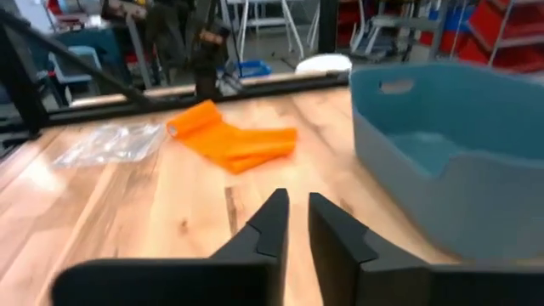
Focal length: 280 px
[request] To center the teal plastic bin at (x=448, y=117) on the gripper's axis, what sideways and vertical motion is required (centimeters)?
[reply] Right by 25.8 cm, down by 3.9 cm
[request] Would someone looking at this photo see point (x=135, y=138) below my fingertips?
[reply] No
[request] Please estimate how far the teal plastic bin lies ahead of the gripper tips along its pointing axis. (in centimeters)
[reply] ~31.8 cm
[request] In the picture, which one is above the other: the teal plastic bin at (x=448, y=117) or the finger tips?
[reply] The teal plastic bin at (x=448, y=117)
